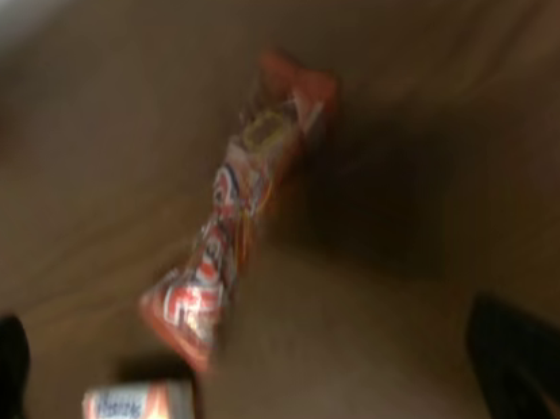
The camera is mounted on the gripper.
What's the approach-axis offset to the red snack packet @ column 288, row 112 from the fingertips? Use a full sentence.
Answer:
In the pointing direction, the distance still to close between the jaws and the red snack packet @ column 288, row 112 is 7.7 inches.
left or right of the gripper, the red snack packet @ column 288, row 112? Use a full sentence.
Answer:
Measured against the claw, the red snack packet @ column 288, row 112 lies right.
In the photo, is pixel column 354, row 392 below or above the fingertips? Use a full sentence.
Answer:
Pixel column 354, row 392 appears below the fingertips in the photo.
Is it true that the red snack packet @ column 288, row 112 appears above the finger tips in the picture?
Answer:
Yes.
